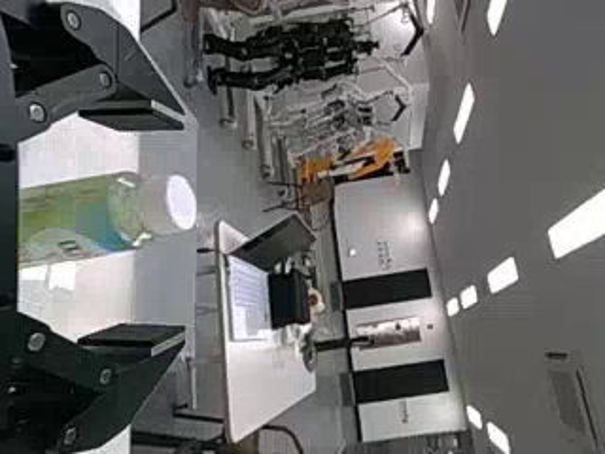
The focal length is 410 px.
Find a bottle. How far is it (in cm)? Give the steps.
Location: (89, 218)
Edges: (98, 176), (111, 252)
Size in pixels = √((111 − 98)² + (252 − 176)²) = 77 px
True size ≈ 5.2 cm
Distance = focal length × true size ÷ size in pixels = 410 × 5.2 ÷ 77 = 27.7 cm
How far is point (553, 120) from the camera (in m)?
3.292
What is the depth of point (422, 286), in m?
6.958
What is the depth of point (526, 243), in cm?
411.5
